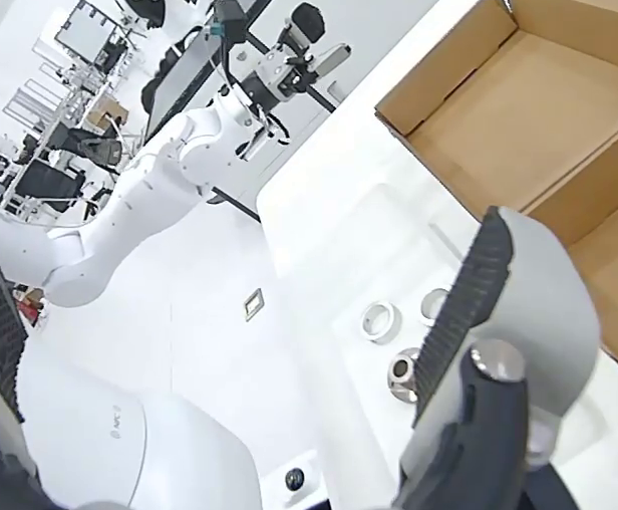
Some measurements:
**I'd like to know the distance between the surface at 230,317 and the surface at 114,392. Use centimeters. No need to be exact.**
It comes to 171cm.

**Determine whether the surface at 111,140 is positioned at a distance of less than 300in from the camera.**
yes

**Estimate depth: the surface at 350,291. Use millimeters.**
I'd estimate 644mm.

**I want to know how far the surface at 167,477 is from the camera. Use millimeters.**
About 490mm.

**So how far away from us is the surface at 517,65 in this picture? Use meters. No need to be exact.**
Close to 0.63m.

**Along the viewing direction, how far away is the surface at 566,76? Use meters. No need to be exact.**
Approximately 0.56m.

